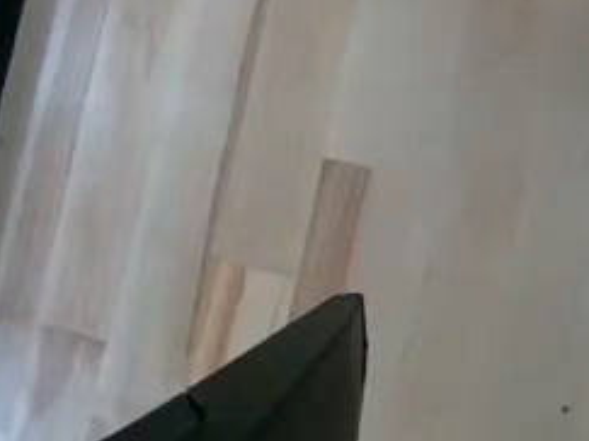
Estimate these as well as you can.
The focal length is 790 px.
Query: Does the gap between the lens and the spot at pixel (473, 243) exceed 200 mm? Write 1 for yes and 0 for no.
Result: 1
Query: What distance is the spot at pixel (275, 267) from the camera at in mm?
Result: 346 mm
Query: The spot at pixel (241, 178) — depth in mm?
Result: 357 mm
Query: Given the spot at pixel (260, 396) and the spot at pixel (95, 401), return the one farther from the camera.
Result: The spot at pixel (95, 401)
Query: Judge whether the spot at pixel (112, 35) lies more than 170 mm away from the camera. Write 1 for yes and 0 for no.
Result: 1
